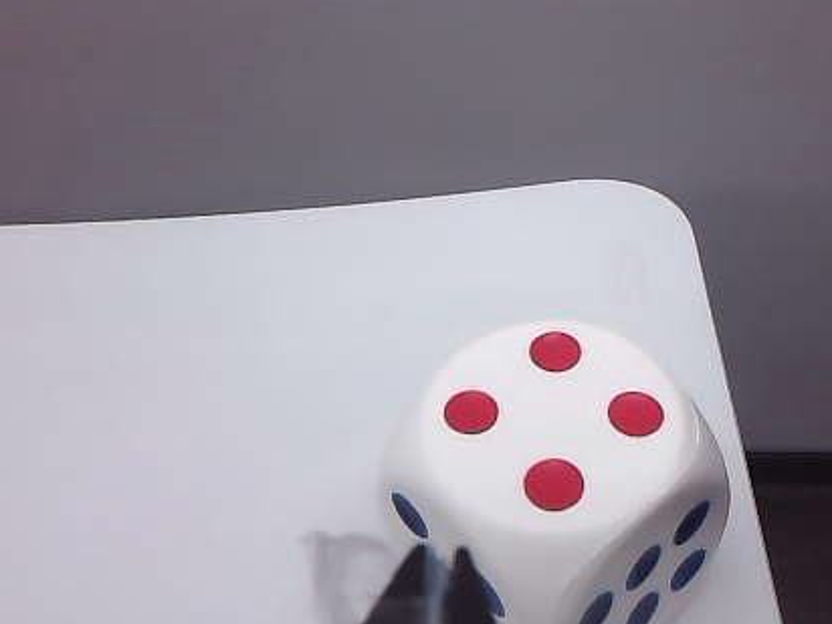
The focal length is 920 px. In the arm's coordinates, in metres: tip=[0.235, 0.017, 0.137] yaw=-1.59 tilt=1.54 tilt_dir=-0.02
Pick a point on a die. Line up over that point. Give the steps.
Die: at (558, 499)
Going straight down, the gripper lands: below the picture
Gap right in the picture ~ 0.010 m
Gap up in the picture ~ 0.102 m
Picture right, in the arm's axes = (cos(yaw), sin(yaw)) = (cos(-1.59), sin(-1.59)) = (-0.019, -1.000)
Picture up, in the arm's axes = (-sin(yaw), cos(yaw)) = (1.000, -0.019)
Move = gap right * picture right + gap up * picture up = 0.010 * (-0.019, -1.000) + 0.102 * (1.000, -0.019) = (0.102, -0.012) m
Goal = tip + move = (0.235, 0.017) + (0.102, -0.012) = (0.337, 0.005) m
Distance to move = sqrt(0.102**2 + (-0.012)**2) = 0.103 m
Already lined up (within 0.02 m)? 0.103 >= 0.02, so no
